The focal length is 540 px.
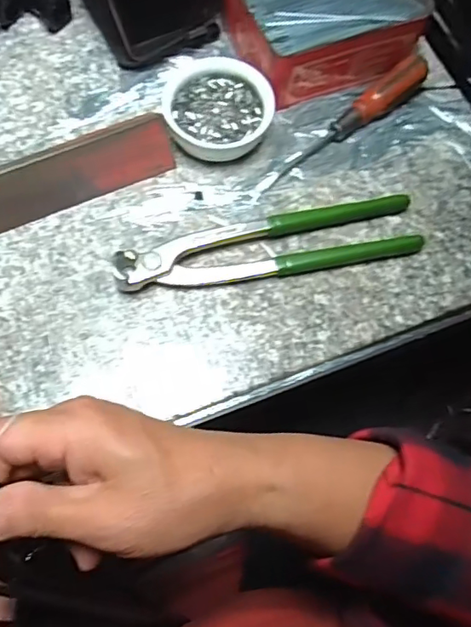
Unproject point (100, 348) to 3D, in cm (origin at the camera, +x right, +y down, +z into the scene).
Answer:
(-8.4, 2.2, 32.7)

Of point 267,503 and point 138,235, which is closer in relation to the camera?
point 267,503

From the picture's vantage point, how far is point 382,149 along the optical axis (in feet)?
1.309

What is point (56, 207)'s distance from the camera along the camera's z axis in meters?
0.361

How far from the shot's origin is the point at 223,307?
345 millimetres

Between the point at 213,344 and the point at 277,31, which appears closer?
the point at 213,344

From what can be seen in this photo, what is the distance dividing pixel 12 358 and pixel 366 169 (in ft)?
0.893

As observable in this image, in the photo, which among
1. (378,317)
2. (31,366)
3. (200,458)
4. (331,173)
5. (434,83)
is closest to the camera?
(200,458)

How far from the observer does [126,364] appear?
0.326 metres

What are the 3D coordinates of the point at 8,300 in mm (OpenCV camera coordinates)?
(-145, -8, 332)

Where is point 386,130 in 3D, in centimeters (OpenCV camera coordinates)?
(10.7, -13.0, 40.4)

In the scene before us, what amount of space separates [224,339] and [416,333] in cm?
12.6

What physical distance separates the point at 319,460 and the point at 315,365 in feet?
0.345

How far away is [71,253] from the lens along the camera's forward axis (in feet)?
1.144

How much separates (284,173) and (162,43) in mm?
130

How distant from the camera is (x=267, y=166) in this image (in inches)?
15.07

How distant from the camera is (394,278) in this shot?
365 millimetres

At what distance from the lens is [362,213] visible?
374 millimetres

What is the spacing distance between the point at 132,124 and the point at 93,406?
21.4cm

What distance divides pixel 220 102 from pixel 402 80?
0.127m

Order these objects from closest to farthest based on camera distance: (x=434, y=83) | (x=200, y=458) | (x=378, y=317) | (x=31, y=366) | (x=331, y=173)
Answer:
(x=200, y=458) → (x=31, y=366) → (x=378, y=317) → (x=331, y=173) → (x=434, y=83)

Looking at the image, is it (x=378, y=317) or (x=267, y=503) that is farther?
(x=378, y=317)

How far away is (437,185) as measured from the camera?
39.4 centimetres
